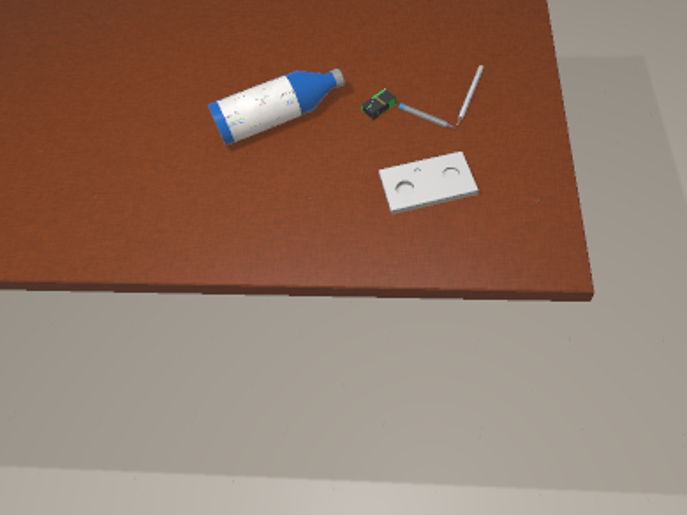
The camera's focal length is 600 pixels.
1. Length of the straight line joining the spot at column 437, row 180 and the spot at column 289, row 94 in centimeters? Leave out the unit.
27.4
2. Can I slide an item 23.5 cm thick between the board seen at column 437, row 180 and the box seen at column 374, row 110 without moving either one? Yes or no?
No.
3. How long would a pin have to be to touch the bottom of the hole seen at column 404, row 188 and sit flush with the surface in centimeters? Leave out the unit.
0.9
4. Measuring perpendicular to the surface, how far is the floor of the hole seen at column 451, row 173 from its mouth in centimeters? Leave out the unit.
0.5
